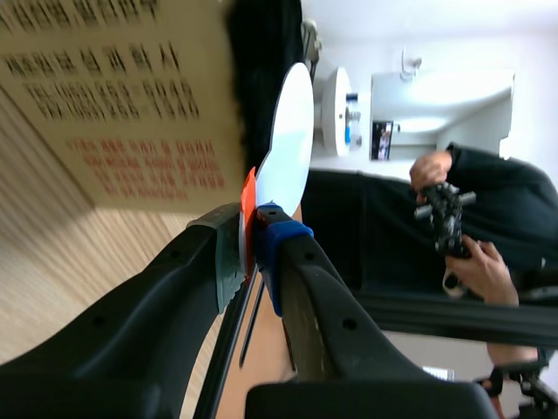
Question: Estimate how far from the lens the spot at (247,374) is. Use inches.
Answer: approximately 18 in

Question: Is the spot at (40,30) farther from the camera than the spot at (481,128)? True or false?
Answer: false

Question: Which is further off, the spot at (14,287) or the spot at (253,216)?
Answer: the spot at (14,287)

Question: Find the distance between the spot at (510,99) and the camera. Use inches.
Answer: approximately 82 in

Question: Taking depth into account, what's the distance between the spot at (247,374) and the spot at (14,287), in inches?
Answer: approximately 15 in

